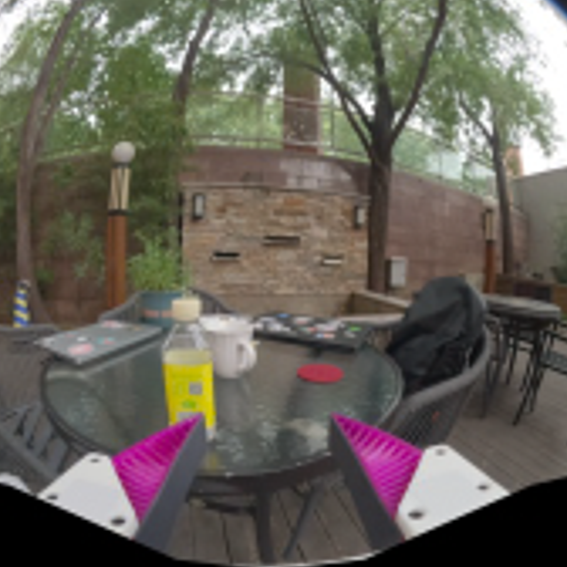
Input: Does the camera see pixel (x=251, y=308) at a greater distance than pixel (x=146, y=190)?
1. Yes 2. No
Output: 1.
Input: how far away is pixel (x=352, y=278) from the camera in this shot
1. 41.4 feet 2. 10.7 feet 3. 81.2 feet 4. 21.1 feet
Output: 2.
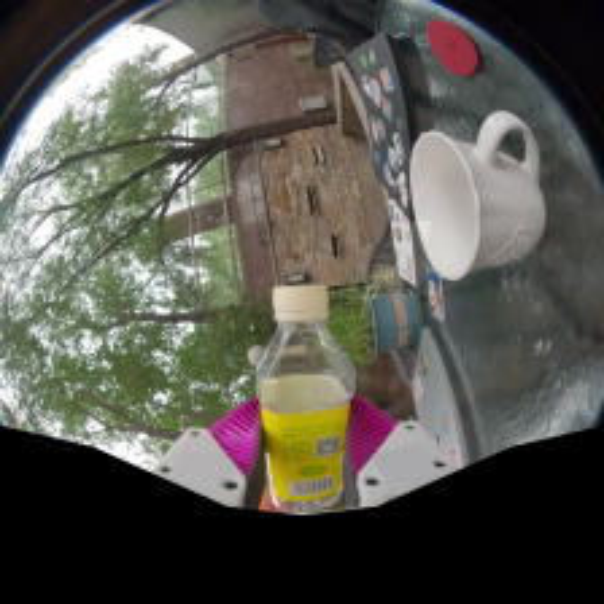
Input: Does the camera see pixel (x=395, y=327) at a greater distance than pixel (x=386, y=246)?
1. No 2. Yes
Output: 1.
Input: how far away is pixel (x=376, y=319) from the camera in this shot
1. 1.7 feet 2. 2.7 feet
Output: 1.
